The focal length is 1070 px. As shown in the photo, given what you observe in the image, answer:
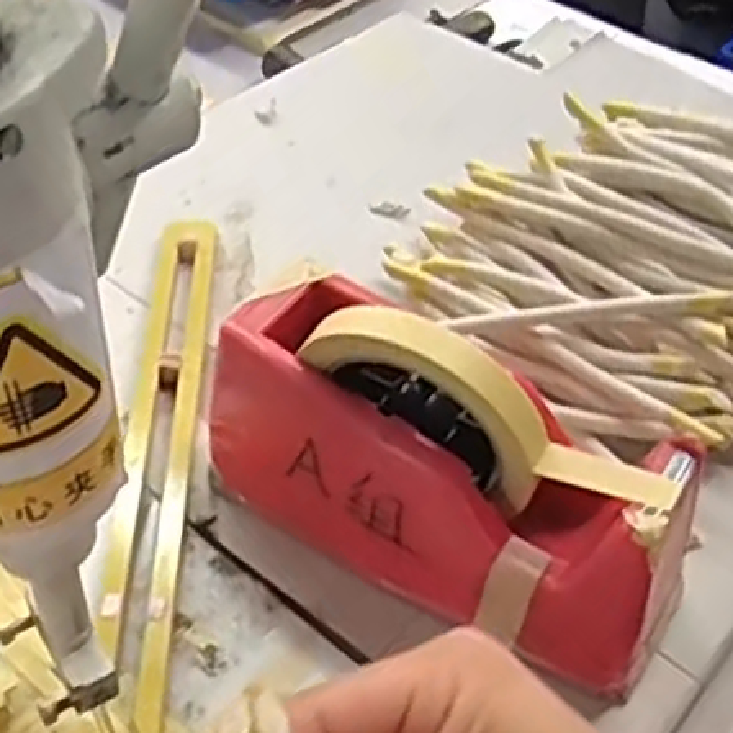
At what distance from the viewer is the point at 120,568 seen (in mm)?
450

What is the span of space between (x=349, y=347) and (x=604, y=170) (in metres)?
0.24

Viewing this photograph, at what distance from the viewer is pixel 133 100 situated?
0.32 m

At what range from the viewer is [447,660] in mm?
279

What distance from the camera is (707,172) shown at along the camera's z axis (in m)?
0.56

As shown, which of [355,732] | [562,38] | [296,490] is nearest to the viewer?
[355,732]

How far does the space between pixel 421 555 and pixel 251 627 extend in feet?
0.25

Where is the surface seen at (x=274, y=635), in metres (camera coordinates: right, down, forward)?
(-0.037, 0.109, 0.435)

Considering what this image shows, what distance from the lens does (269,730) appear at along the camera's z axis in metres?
0.26

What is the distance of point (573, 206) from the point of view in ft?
1.83

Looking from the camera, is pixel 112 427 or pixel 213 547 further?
pixel 213 547

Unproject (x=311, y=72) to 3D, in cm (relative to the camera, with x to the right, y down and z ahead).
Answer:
(-3.7, -20.0, 73.0)

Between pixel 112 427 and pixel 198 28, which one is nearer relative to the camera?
pixel 112 427

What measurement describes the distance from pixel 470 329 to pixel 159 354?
156 mm

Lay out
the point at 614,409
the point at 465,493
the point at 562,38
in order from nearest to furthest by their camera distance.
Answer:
the point at 465,493, the point at 614,409, the point at 562,38

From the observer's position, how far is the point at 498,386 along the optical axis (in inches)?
15.01

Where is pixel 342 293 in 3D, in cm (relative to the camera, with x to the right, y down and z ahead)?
(-1.0, -3.0, 44.6)

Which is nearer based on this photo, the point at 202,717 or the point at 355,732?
the point at 355,732

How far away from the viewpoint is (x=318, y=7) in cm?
88.6

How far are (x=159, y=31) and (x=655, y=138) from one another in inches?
14.48

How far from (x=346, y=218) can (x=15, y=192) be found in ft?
1.37

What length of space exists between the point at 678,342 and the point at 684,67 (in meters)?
0.39

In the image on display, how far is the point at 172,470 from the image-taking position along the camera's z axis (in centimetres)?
49.4
